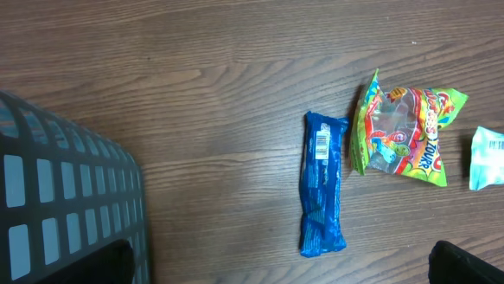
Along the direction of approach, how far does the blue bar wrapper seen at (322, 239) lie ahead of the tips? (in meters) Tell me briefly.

0.202 m or so.

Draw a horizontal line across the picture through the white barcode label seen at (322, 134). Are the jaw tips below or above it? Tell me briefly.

The jaw tips appear below the white barcode label seen at (322, 134) in the picture.

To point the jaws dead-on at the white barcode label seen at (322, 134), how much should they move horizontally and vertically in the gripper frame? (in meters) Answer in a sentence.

You'd move 0.057 m to the right and 0.062 m down.

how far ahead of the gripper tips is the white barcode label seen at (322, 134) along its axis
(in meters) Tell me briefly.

0.268 m or so.

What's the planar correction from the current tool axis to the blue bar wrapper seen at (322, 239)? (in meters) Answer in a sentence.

To line the gripper up with the blue bar wrapper seen at (322, 239) in its own frame, it should move 0.056 m to the right and 0.177 m down.

